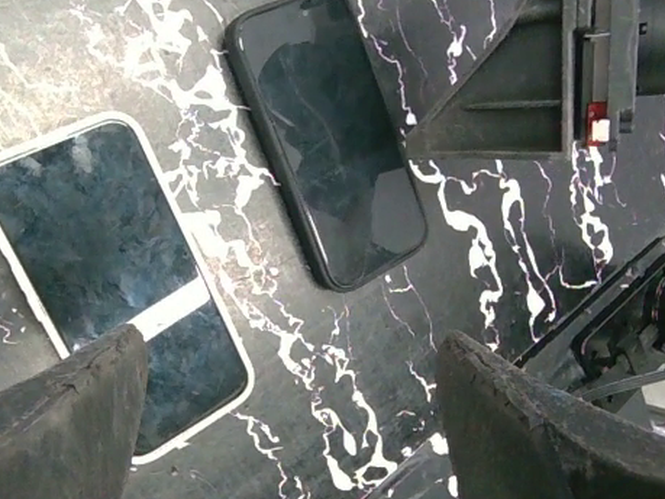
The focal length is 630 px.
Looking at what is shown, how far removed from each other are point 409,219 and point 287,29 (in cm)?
12.4

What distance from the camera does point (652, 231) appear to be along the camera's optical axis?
0.494 m

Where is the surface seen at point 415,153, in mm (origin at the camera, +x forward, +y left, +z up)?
(314, -40, 48)

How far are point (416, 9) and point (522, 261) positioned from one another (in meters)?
0.174

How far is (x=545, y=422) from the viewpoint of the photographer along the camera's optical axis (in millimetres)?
88

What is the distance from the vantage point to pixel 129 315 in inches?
10.92

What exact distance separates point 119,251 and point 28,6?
0.111m

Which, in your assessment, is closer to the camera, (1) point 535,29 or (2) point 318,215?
(1) point 535,29

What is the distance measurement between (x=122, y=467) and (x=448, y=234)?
0.290 m

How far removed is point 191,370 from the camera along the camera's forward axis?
0.293 meters

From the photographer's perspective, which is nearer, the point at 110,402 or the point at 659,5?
the point at 110,402

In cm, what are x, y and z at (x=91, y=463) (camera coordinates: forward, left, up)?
(10.9, 4.3, -3.8)

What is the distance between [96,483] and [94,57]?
21.9 cm

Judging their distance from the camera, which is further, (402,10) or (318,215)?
(402,10)

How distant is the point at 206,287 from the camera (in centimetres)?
29.5

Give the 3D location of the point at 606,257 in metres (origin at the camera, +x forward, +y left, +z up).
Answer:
(0.467, -0.199, -0.006)

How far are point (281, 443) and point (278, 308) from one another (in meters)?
0.073

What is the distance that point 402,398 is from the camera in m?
0.373

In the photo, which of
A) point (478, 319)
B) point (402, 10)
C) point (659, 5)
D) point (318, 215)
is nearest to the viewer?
point (659, 5)

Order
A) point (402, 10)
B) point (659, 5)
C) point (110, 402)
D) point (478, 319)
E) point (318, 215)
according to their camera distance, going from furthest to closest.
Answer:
point (478, 319) > point (402, 10) > point (318, 215) > point (659, 5) > point (110, 402)

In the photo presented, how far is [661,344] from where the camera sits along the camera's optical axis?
483 millimetres

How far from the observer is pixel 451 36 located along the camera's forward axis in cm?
38.3

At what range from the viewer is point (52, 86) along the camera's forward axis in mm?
268
